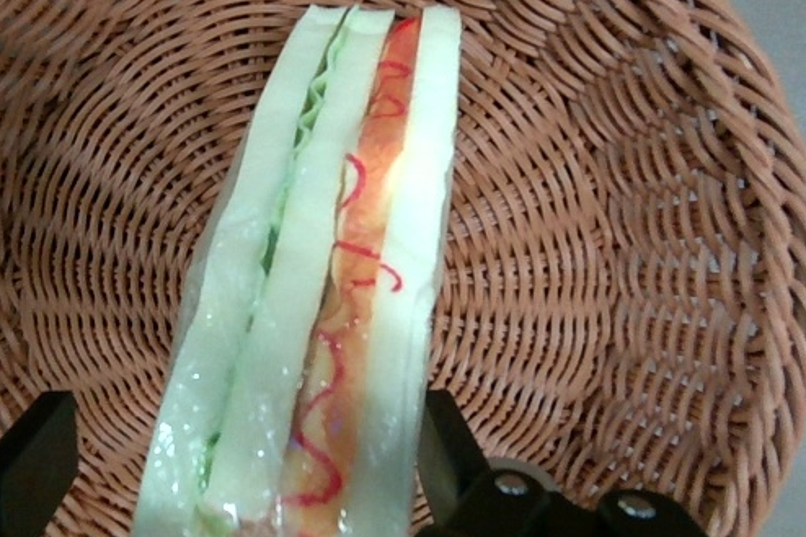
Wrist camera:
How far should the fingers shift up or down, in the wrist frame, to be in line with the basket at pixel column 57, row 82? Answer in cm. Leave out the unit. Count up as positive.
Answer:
8.6
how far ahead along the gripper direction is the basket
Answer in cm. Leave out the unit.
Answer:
6.9
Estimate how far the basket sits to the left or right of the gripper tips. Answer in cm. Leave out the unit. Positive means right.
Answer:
-7.8
